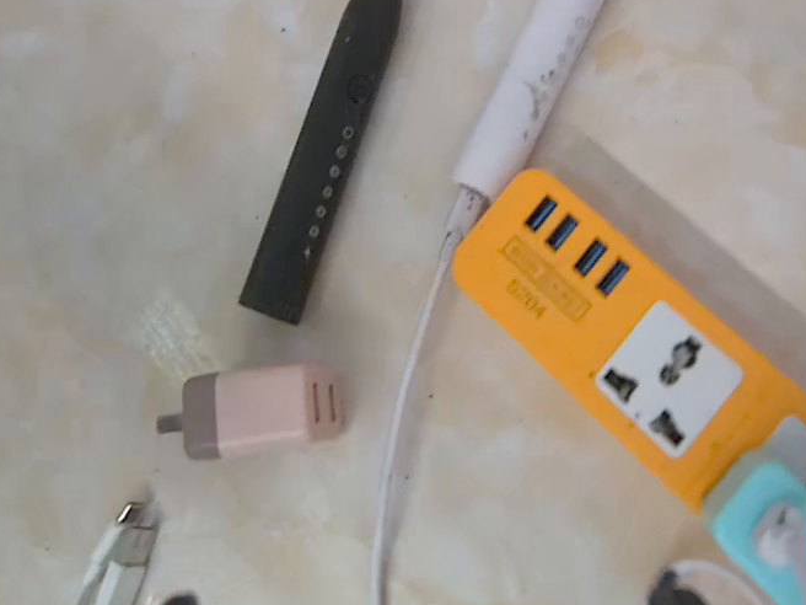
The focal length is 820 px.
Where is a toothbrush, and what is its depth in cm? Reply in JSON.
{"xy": [313, 188], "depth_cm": 31.3}
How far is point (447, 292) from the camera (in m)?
0.31
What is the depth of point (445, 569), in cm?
29.2
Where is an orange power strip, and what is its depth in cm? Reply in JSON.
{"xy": [641, 352], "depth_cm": 26.5}
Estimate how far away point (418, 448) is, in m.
0.30
